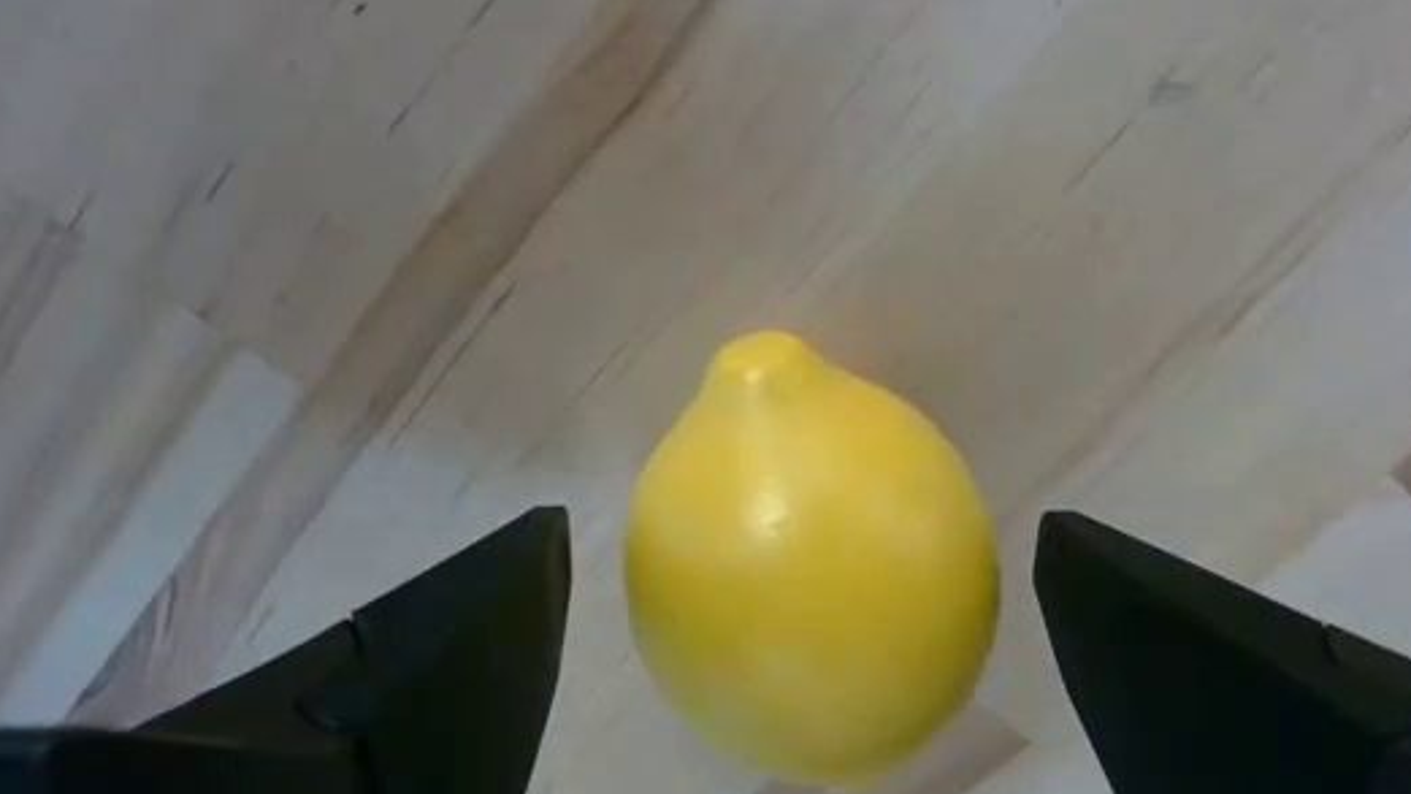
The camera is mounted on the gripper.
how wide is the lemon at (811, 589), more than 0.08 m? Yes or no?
No
